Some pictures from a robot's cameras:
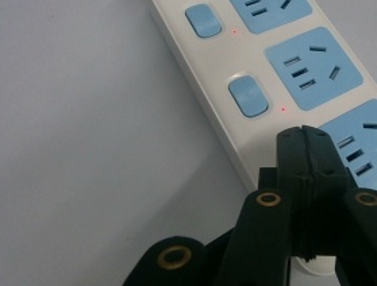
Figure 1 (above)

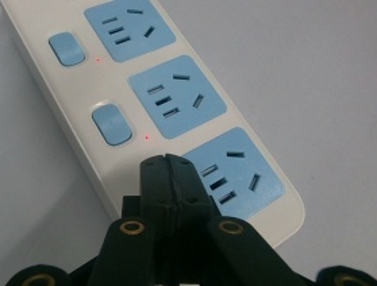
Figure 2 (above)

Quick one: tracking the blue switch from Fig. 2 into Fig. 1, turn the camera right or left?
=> right
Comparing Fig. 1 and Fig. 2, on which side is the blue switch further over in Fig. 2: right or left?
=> left
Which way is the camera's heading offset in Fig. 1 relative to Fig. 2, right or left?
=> left
